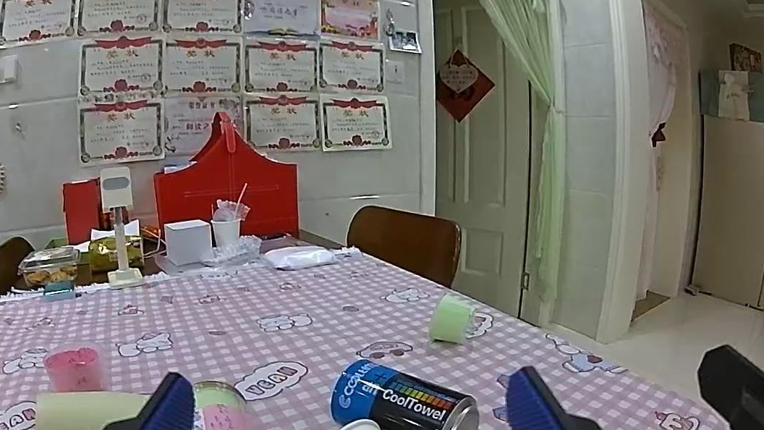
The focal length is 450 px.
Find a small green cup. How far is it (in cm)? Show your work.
Pixel: (451, 318)
Edge pixels: (444, 342), (459, 298)
Apparent span = √((459 - 444)² + (342 - 298)²) = 46 px
True span ≈ 5.8 cm
Depth = focal length × true span / apparent span = 450 × 5.8 / 46 = 56.7 cm
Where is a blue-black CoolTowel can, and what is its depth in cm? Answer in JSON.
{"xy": [406, 412], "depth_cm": 32.1}
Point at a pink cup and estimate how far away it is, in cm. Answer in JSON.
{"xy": [75, 369], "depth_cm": 35.0}
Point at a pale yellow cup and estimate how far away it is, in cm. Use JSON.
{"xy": [85, 423], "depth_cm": 26.7}
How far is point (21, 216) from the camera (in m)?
1.098
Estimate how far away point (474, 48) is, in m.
2.282
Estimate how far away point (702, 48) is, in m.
2.393
